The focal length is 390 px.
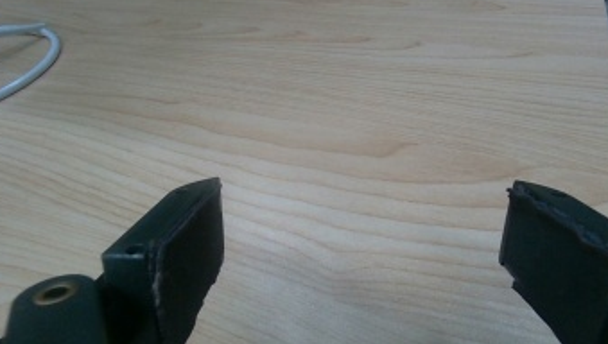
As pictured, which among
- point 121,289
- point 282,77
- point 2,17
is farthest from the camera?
point 2,17

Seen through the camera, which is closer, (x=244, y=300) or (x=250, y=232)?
(x=244, y=300)

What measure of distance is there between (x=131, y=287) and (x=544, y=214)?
0.261 feet

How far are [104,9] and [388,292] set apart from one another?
359 millimetres

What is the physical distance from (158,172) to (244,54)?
11.3 centimetres

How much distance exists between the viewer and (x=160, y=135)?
21.1 cm

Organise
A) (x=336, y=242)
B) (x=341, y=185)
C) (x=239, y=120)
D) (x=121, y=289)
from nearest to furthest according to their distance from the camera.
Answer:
(x=121, y=289) → (x=336, y=242) → (x=341, y=185) → (x=239, y=120)

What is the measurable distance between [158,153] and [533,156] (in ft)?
0.578

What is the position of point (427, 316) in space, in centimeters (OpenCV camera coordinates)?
(4.0, 4.6, 12.2)

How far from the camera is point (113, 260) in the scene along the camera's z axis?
0.214ft

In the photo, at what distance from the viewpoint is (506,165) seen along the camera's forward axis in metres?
0.163

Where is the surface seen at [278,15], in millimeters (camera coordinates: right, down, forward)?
(-19, -120, 303)

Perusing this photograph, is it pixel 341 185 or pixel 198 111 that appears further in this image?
pixel 198 111

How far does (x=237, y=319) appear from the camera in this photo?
0.427ft

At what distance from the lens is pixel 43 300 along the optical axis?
6.3cm

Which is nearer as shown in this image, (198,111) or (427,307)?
(427,307)

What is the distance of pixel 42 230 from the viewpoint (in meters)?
0.173

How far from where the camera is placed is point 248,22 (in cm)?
30.1

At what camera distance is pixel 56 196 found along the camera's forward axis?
7.37 inches

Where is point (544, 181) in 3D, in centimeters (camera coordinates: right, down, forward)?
(9.8, 0.4, 15.4)

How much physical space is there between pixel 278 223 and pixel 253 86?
10.6cm

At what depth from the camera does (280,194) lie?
169 mm

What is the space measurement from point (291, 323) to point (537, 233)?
0.080m
